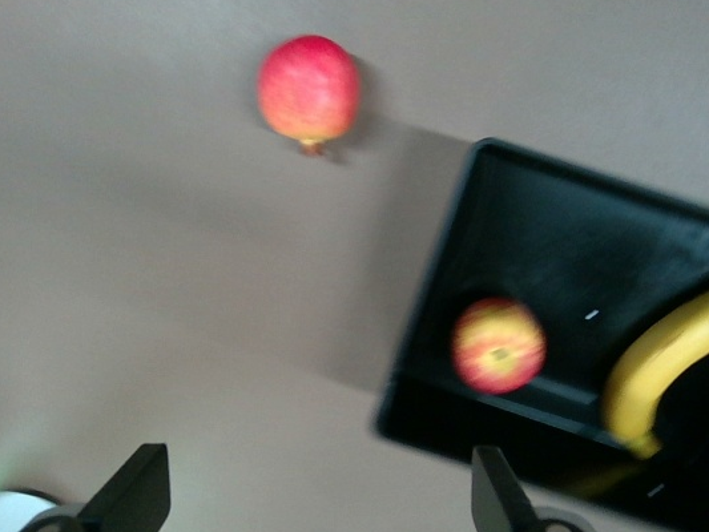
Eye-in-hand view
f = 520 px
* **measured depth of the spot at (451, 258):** 457 mm
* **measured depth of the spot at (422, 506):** 536 mm
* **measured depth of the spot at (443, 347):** 483 mm
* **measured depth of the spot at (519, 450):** 442 mm
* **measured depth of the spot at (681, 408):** 470 mm
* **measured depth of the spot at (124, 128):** 464 mm
